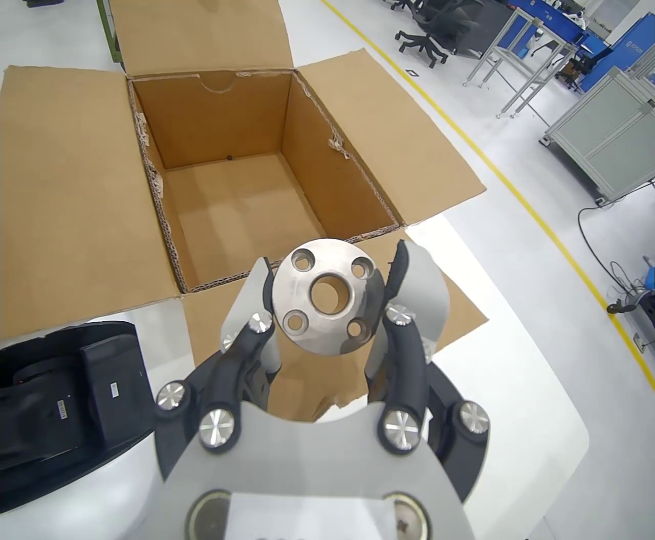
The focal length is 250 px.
<question>How far is the point at column 208, row 131 from the point at column 188, row 161 (inches)? Round it. Leave out the unit.</question>
<answer>3</answer>
<question>Along the viewing direction, how far away is the point at column 520, row 133 (inches)? Round it. Leave out the unit.</question>
<answer>94</answer>
<question>Which is more close to camera, the point at column 61, row 293 or the point at column 391, row 55?</question>
<answer>point at column 61, row 293</answer>
<question>From where the camera is, is the point at column 327, row 104 the more distant one compared to the point at column 188, row 161? Return a boolean.</question>
<answer>false</answer>
<question>How far is the point at column 208, row 131 from me, looking through this camera (inches)? Round it. Leave out the unit.</question>
<answer>15</answer>
<question>What's the depth to the point at column 219, row 217 (inches)? Round it. Leave out the unit.</question>
<answer>16</answer>
